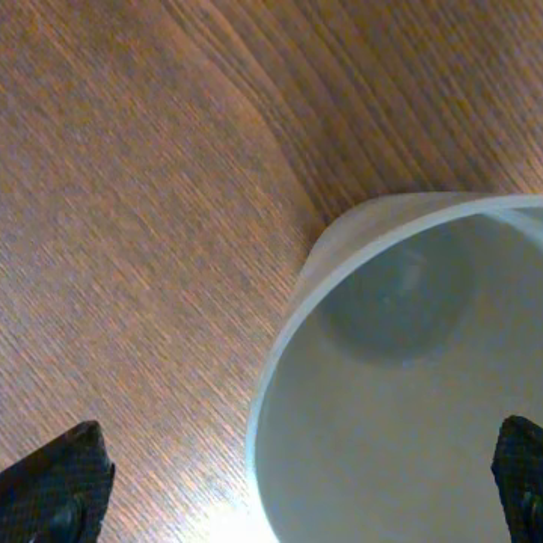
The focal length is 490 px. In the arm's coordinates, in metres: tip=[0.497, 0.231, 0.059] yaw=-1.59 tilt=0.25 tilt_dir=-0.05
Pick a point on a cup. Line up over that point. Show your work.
Cup: at (489, 308)
Going straight down, the gripper lands at: (303, 343)
Gap right in the image ≈ 0.057 m
Gap up in the image ≈ 0.012 m
Image right, in the arm's axes = (cos(yaw), sin(yaw)) = (cos(-1.59), sin(-1.59)) = (-0.019, -1.000)
Image up, in the arm's axes = (-sin(yaw), cos(yaw)) = (1.000, -0.019)
Move = gap right * image right + gap up * image up = 0.057 * (-0.019, -1.000) + 0.012 * (1.000, -0.019) = (0.011, -0.057) m
New position = tip + move = (0.497, 0.231) + (0.011, -0.057) = (0.508, 0.174) m
Length of the move = sqrt(0.011^2 + (-0.057)^2) = 0.058 m
Lined up to begin with (within 0.02 m)? 0.058 >= 0.02, so no
